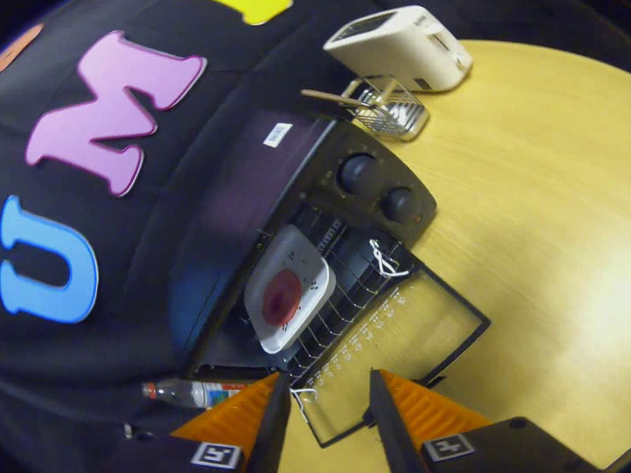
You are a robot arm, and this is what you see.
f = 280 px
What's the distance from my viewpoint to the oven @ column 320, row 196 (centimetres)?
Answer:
22.1 centimetres.
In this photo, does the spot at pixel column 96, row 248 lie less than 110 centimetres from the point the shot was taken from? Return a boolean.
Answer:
True
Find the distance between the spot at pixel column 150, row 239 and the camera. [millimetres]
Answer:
535 millimetres.
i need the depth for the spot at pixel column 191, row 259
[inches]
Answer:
12.6 inches.
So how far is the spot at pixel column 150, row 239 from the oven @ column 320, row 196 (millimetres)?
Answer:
478 millimetres.
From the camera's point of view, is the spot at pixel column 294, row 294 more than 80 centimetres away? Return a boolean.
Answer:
False
